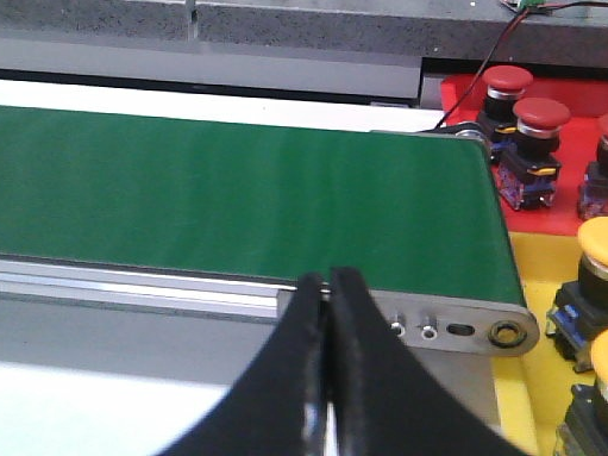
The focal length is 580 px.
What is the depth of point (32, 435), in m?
0.27
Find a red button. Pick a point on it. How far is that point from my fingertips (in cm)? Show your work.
Where the fingertips would meet: pixel (338, 317), depth ≈ 11.7 cm
Red button: pixel (539, 113), depth ≈ 40.0 cm
Forward = object depth - fingertip depth = 40.0 - 11.7 = 28.3 cm
Right of the fingertips ≈ 14.4 cm
Down from the fingertips ≈ -6.1 cm
Straight-line distance = sqrt(forward^2 + right^2 + down^2) = sqrt(28.3^2 + 14.4^2 + (-6.1)^2) = 32.3 cm
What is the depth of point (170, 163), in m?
0.35
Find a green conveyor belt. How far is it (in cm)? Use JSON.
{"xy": [85, 187], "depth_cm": 32.5}
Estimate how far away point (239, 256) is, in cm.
27.7
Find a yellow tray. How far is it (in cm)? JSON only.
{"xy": [521, 411], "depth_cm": 26.0}
